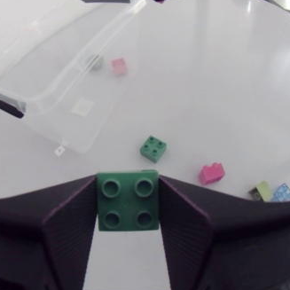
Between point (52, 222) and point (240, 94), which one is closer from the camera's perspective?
point (52, 222)

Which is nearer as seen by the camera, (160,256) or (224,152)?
(160,256)

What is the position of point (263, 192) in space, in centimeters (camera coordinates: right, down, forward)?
(17.9, 7.5, 25.9)

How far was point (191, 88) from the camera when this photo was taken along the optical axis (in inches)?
15.62

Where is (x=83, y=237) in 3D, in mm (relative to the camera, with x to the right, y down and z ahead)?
(-25, 39, 74)

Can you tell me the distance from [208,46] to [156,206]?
48.9 centimetres

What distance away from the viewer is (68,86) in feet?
0.648

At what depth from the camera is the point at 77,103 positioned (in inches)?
10.01

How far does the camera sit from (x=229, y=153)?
0.327 m

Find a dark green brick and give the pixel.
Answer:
(129,202)

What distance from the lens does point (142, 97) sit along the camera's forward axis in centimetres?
39.4

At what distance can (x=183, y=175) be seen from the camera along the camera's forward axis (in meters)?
0.315

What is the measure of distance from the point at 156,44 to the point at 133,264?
0.487 meters

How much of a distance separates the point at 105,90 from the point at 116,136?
0.083 m

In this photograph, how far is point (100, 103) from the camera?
326 millimetres

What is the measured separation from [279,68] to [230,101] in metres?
0.219

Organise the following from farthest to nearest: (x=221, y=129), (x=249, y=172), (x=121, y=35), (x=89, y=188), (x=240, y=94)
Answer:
(x=240, y=94)
(x=221, y=129)
(x=249, y=172)
(x=121, y=35)
(x=89, y=188)

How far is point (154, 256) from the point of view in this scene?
0.261 m
